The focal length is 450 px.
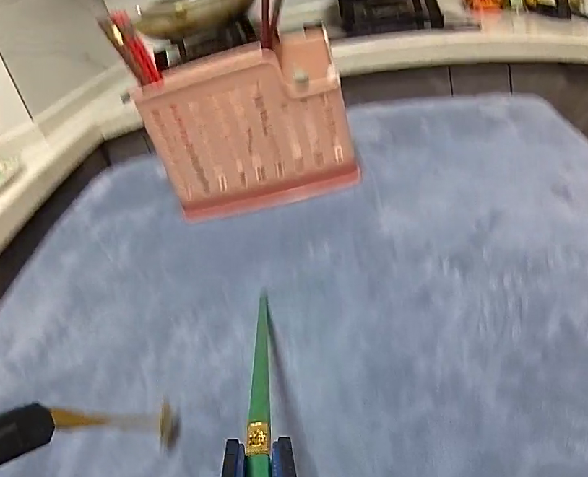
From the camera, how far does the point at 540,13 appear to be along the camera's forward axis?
92.8 cm

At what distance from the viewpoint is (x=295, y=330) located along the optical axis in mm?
296

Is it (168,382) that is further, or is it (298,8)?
(298,8)

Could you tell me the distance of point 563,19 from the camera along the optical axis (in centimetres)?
87.9

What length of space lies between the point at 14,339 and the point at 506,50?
86.3 centimetres

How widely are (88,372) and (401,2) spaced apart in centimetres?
100.8

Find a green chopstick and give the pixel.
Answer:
[258, 364]

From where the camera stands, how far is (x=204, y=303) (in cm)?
34.2

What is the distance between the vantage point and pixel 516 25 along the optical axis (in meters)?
0.812

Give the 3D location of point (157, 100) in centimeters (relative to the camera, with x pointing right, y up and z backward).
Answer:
(-12.0, 13.1, -38.6)

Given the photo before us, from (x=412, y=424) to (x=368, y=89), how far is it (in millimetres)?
685

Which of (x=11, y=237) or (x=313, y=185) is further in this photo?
(x=11, y=237)

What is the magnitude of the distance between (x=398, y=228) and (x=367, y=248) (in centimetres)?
3.5

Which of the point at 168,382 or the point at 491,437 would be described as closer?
the point at 491,437

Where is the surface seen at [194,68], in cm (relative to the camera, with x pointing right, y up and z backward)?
(-9.5, 17.7, -42.4)

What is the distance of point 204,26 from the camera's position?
36.87 inches

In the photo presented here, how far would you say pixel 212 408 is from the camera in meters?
0.257

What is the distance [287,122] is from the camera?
0.403 m
